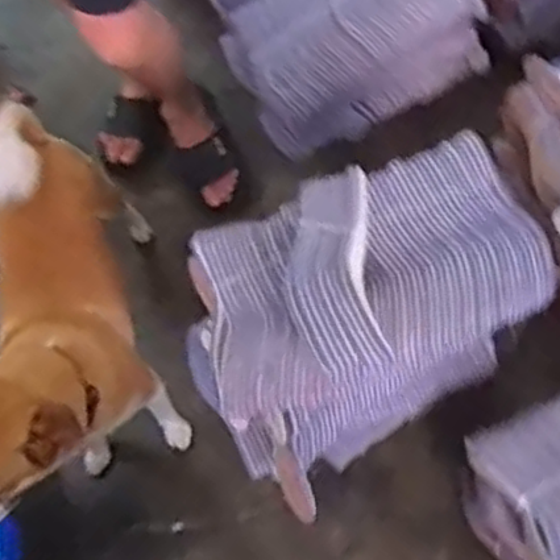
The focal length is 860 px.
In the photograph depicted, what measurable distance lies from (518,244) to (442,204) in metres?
0.112

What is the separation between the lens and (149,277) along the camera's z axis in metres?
1.753

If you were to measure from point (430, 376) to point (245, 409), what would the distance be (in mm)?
272

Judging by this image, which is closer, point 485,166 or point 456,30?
point 485,166

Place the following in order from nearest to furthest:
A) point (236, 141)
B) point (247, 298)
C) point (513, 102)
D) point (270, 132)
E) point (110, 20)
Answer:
point (247, 298) < point (110, 20) < point (513, 102) < point (270, 132) < point (236, 141)

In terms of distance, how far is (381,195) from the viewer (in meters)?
1.051

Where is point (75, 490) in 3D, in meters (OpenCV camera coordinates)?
(-0.334, 0.346, 1.491)

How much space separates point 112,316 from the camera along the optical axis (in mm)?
1192

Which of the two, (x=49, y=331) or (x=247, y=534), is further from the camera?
(x=247, y=534)

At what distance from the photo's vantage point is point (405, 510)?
136.7 centimetres

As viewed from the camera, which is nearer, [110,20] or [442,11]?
[110,20]

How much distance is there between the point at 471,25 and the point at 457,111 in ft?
0.648

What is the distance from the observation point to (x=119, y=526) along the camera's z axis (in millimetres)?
1525

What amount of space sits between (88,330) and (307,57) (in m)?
0.615

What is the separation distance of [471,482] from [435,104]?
28.30 inches

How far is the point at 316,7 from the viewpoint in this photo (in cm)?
146.9

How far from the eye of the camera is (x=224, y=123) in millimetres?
1728

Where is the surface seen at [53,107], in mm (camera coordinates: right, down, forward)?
(-530, -408, 2058)

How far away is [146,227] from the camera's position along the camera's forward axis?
169.0 cm

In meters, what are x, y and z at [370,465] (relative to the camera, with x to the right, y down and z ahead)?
(0.147, 0.296, 1.399)

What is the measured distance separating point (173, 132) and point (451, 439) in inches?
30.72

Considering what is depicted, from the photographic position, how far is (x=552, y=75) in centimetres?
130.4

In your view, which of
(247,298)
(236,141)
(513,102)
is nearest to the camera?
(247,298)
